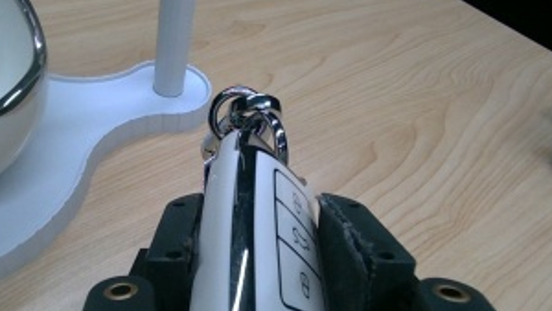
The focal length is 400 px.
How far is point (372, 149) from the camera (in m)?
0.283
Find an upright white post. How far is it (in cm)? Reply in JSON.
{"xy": [173, 34], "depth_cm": 22.9}
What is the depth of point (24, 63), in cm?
18.6
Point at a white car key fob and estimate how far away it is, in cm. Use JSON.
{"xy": [260, 278], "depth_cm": 7.7}
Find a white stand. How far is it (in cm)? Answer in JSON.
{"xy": [17, 212], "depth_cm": 18.9}
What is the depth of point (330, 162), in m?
0.267
